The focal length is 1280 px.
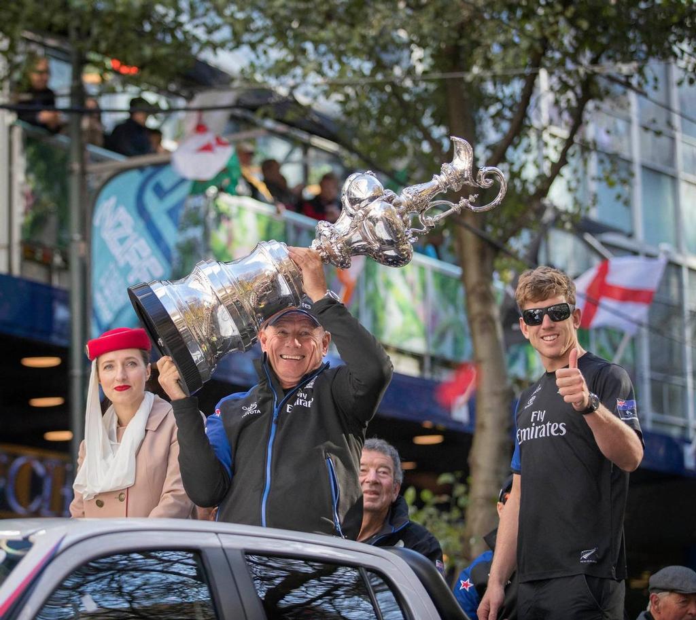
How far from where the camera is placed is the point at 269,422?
5.42 meters

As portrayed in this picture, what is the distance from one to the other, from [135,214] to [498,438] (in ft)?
14.9

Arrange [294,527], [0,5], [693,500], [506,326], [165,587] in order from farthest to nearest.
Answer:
[693,500] > [506,326] > [0,5] > [294,527] > [165,587]

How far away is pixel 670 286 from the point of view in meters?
26.6

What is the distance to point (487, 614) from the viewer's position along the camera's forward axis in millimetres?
5773

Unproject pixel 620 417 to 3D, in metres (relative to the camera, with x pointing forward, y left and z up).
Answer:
(5.24, -1.12, -0.44)

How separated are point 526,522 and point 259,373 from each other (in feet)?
4.34

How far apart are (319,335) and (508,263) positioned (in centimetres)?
987

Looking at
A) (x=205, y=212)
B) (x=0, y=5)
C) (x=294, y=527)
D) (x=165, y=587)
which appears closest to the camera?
(x=165, y=587)

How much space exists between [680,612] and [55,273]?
9.73 m

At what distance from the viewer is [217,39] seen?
1595 centimetres

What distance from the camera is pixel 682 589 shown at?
742 centimetres

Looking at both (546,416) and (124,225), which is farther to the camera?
(124,225)

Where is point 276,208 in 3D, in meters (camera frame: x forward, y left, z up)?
(16.50, 0.92, 1.30)

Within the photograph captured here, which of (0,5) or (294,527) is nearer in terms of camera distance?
(294,527)

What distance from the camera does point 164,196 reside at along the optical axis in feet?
46.2

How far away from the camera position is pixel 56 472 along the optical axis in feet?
48.5

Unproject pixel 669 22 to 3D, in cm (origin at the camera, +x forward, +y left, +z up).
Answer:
(1266, -318, 284)

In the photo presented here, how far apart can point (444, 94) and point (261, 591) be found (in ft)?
36.4

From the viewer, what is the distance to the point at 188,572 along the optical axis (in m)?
3.75

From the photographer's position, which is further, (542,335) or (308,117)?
(308,117)

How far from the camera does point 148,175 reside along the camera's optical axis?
14.1 metres

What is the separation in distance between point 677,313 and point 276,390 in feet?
70.6
